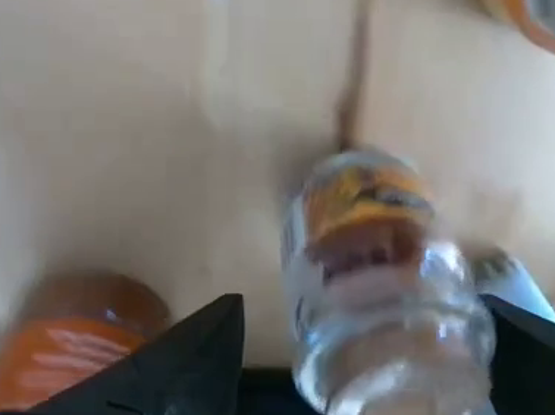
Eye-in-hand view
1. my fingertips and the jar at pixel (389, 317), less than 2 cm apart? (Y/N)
N
